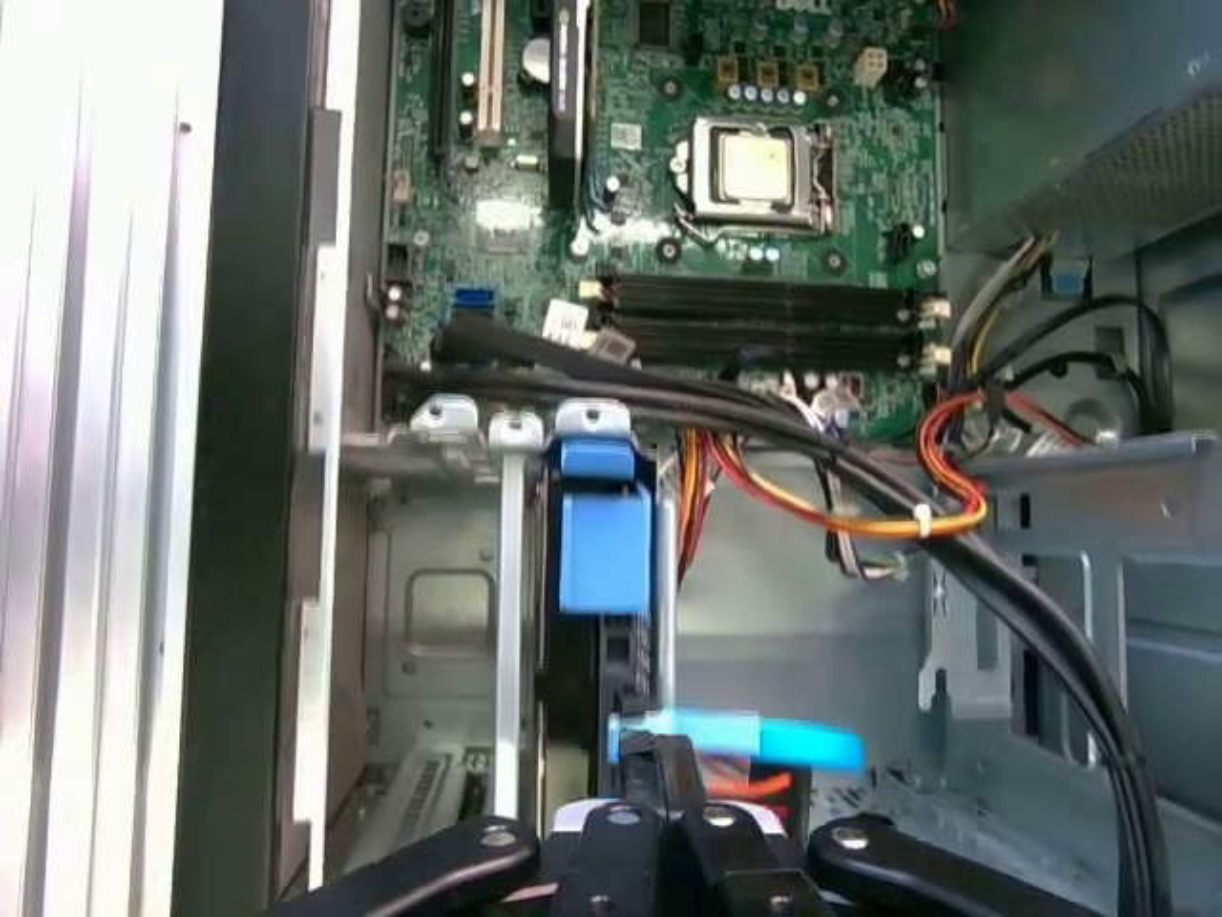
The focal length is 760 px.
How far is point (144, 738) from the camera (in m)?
0.305
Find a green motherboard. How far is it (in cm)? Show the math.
Pixel: (472, 220)
Edges: (388, 180), (936, 180)
Apparent span = 936 - 388 = 548 px
Real span ≈ 24.6 cm
Depth = focal length * real span / apparent span = 760 * 24.6 / 548 = 34.1 cm
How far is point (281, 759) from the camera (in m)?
0.150
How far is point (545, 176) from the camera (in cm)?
32.5
